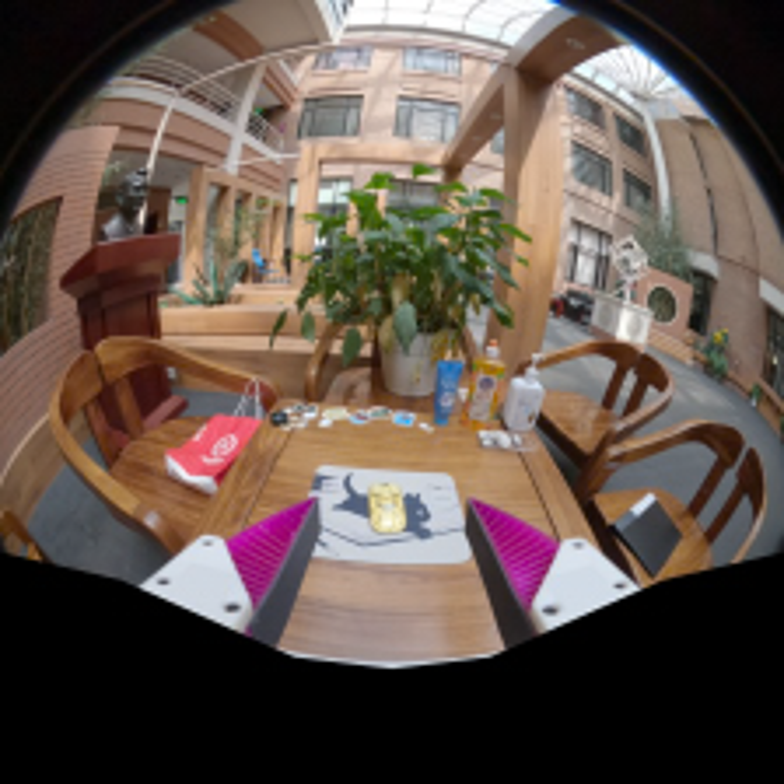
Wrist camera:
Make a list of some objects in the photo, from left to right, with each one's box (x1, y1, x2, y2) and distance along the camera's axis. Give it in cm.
red bag: [164, 382, 262, 494]; 72.5 cm
wooden chair: [304, 322, 480, 402]; 105.2 cm
yellow toy car: [368, 483, 406, 532]; 46.9 cm
blue tube: [434, 360, 462, 427]; 69.5 cm
orange bottle: [462, 340, 508, 430]; 69.1 cm
white pump bottle: [504, 354, 546, 430]; 70.3 cm
wooden chair: [539, 340, 676, 472]; 111.9 cm

